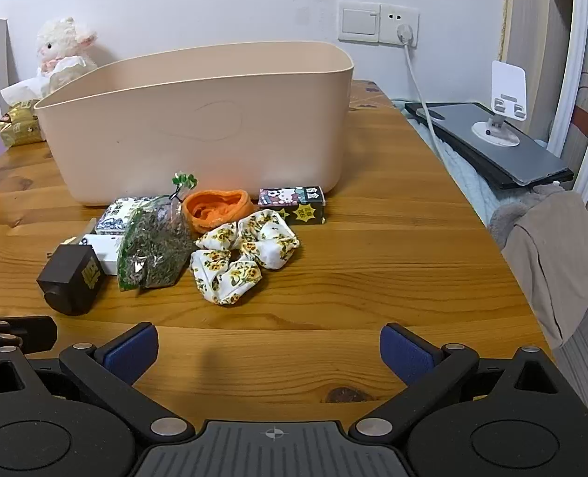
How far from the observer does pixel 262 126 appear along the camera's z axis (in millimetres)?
251

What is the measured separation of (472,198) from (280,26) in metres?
0.492

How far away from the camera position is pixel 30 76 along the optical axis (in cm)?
60.9

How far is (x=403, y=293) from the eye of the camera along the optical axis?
227 mm

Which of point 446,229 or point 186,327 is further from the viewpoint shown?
point 446,229

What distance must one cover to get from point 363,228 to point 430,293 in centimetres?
8.1

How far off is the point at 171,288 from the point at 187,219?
5.4 cm

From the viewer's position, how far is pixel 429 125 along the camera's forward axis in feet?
1.837

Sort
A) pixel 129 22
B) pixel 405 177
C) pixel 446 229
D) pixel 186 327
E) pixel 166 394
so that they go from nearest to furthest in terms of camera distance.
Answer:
pixel 166 394
pixel 186 327
pixel 446 229
pixel 405 177
pixel 129 22

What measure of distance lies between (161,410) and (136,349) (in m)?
0.051

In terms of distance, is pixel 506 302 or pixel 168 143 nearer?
pixel 506 302

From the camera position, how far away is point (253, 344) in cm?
19.7

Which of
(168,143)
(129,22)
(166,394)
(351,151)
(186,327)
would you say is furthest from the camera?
(129,22)

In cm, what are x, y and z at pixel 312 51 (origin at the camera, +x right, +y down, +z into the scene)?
(2.5, -22.5, 37.7)

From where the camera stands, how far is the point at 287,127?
9.99 inches

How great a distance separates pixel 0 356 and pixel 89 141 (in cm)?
23.7

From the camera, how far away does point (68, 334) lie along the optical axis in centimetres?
19.4

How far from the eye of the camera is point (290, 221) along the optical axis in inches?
11.11

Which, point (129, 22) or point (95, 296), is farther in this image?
point (129, 22)

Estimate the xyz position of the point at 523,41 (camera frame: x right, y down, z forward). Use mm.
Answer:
(544, -458, 581)

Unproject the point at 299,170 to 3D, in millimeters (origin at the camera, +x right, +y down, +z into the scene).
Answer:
(5, -55, 281)

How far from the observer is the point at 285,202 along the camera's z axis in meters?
0.270

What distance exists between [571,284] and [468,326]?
13.48 inches
